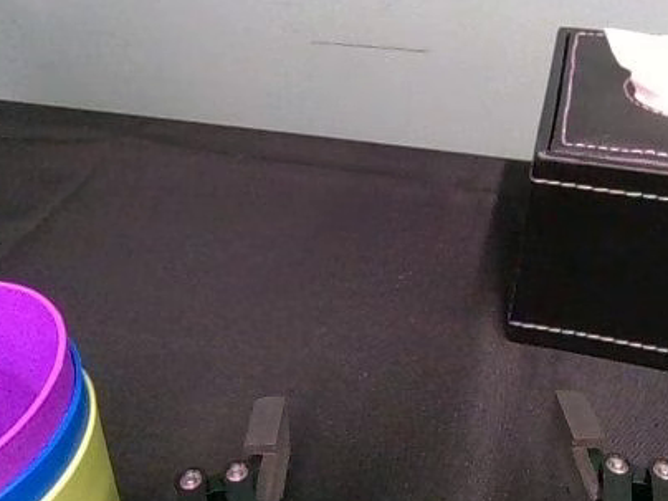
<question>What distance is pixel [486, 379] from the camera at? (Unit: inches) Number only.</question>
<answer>10.5</answer>
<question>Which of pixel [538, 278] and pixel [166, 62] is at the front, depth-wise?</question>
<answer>pixel [538, 278]</answer>
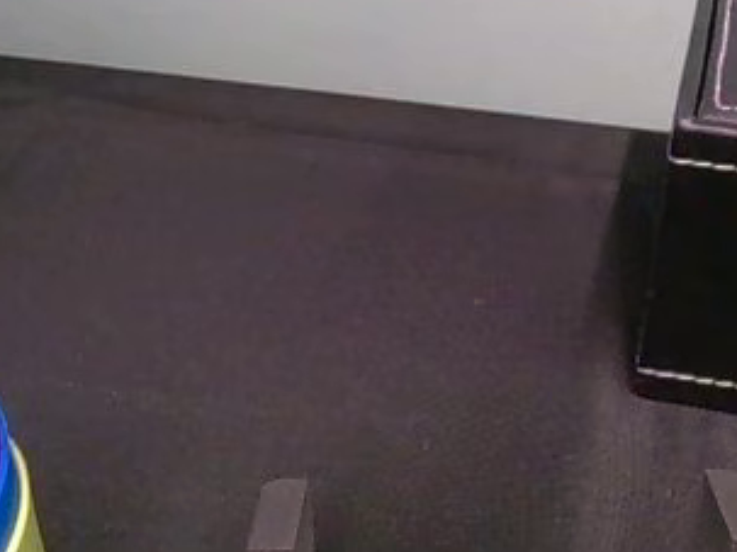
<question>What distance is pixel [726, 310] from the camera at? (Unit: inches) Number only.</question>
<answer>9.8</answer>
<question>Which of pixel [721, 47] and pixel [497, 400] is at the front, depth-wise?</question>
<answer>pixel [721, 47]</answer>
